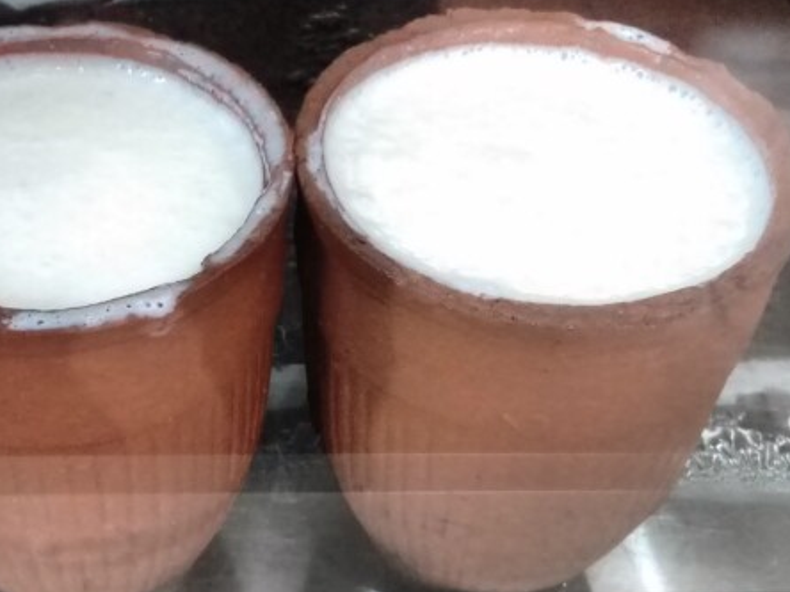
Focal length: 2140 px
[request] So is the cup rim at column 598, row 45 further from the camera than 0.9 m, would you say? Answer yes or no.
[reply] no
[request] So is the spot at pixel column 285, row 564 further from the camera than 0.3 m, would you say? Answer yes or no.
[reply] yes
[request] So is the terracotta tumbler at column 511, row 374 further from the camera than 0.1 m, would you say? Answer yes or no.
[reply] yes
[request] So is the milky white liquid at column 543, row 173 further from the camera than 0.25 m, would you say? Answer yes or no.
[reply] yes
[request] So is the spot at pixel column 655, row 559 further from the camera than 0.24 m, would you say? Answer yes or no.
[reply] yes
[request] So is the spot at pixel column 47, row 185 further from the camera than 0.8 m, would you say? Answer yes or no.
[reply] no
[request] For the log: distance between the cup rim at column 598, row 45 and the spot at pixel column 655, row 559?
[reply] Straight line: 0.090 m.
